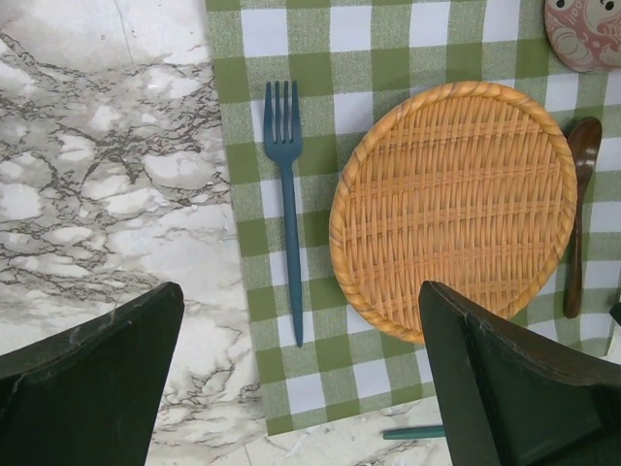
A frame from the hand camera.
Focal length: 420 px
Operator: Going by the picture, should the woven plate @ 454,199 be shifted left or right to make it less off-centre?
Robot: left
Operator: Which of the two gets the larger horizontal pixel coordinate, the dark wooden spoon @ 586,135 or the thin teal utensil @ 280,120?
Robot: the dark wooden spoon
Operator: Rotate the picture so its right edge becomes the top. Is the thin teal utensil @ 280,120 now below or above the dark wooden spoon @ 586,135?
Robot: below
